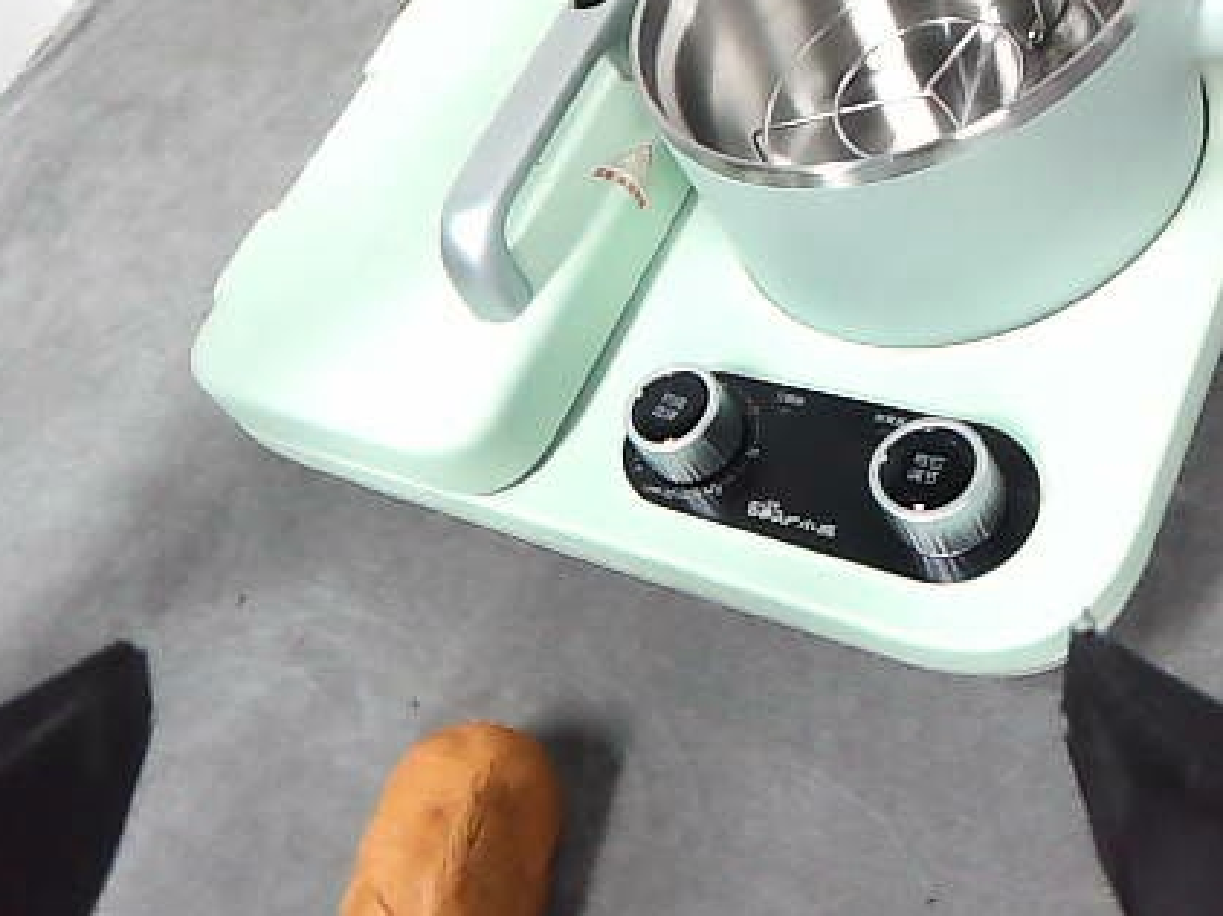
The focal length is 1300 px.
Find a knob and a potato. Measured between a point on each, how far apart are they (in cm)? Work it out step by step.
Knob: at (934, 473), depth ≈ 35.6 cm
Potato: at (450, 879), depth ≈ 37.9 cm
Difference in the image plane ≈ 18.0 cm
Depth difference = 37.9 − 35.6 = 2.3 cm
Total distance = √(difference in the image plane² + depth difference²) = √(18.0² + 2.3²) = 18.1 cm
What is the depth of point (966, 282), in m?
0.372
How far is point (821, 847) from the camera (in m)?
0.386
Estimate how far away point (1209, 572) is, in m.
0.381
